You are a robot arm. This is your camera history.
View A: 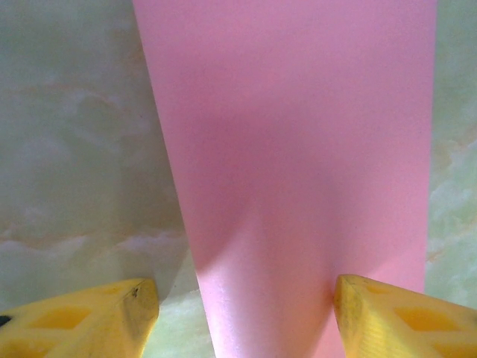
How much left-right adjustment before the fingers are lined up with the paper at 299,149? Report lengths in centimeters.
1.7 right
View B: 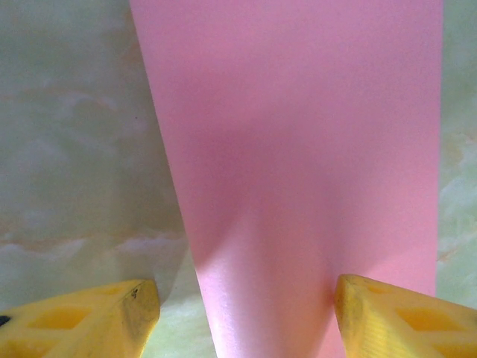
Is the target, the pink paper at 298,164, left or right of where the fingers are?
right
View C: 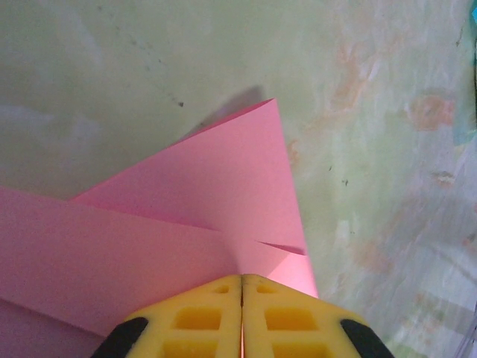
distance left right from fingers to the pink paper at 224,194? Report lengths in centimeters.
0.5 left
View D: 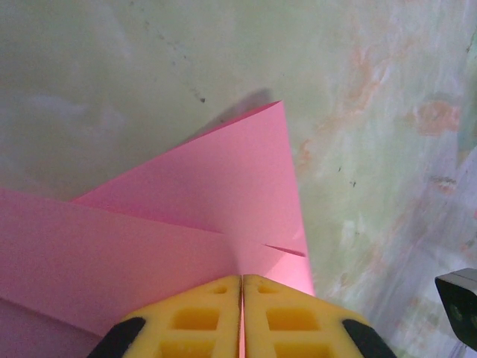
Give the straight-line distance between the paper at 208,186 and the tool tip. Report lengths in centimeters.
3.4
